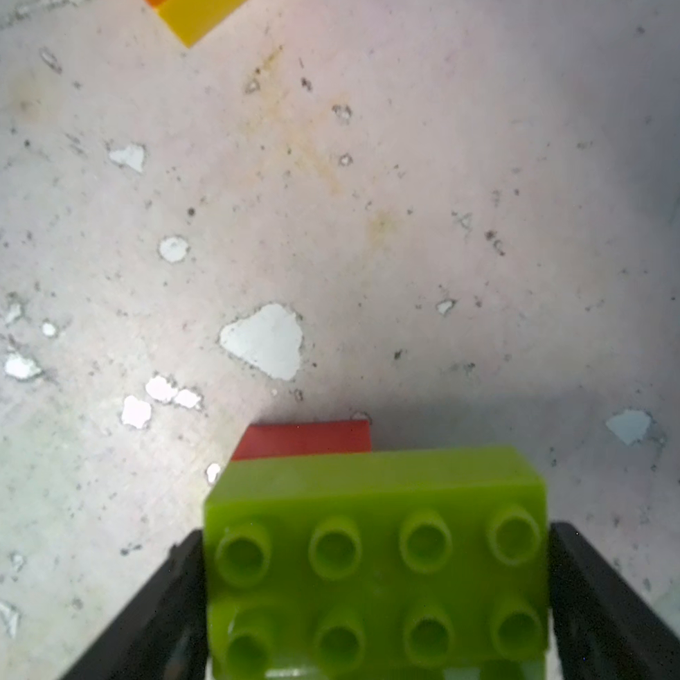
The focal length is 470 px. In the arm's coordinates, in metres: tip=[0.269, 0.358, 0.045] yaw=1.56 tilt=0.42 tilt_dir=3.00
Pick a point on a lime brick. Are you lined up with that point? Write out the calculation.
Lime brick: pixel (374, 561)
Where the gripper would land: (371, 545)
Offset right in the image ≈ 0.000 m
Offset up in the image ≈ 0.003 m
Image right, in the arm's axes = (cos(yaw), sin(yaw)) = (cos(1.56), sin(1.56)) = (0.011, 1.000)
Image up, in the arm's axes = (-sin(yaw), cos(yaw)) = (-1.000, 0.011)
Move = offset right * image right + offset up * image up = 0.000 * (0.011, 1.000) + 0.003 * (-1.000, 0.011) = (-0.003, 0.000) m
New position = tip + move = (0.269, 0.358) + (-0.003, 0.000) = (0.266, 0.358) m
Distance to move = sqrt((-0.003)^2 + 0.000^2) = 0.003 m
Lined up (within 0.02 m)? 0.003 < 0.02, so yes
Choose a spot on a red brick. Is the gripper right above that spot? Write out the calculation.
Red brick: pixel (308, 440)
Where the gripper would land: (371, 545)
Offset right in the image ≈ -0.014 m
Offset up in the image ≈ 0.012 m
Image right, in the arm's axes = (cos(yaw), sin(yaw)) = (cos(1.56), sin(1.56)) = (0.011, 1.000)
Image up, in the arm's axes = (-sin(yaw), cos(yaw)) = (-1.000, 0.011)
Move = offset right * image right + offset up * image up = -0.014 * (0.011, 1.000) + 0.012 * (-1.000, 0.011) = (-0.012, -0.014) m
New position = tip + move = (0.269, 0.358) + (-0.012, -0.014) = (0.257, 0.344) m
Distance to move = sqrt((-0.012)^2 + (-0.014)^2) = 0.018 m
Lined up (within 0.02 m)? 0.018 < 0.02, so yes
